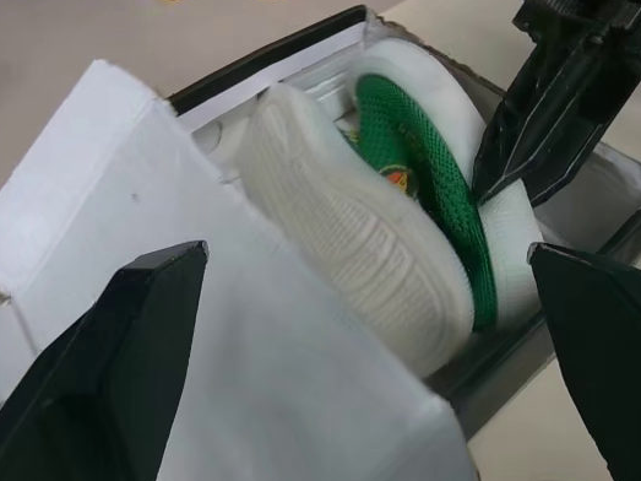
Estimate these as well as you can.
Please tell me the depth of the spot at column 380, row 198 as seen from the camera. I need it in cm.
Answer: ~17.4 cm
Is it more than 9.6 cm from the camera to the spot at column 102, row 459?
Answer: no
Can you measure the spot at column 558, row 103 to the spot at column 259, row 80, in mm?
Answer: ~137 mm
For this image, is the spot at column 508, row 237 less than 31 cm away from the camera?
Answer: yes
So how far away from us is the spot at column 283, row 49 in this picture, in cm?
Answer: ~23.9 cm
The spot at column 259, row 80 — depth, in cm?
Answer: ~23.5 cm
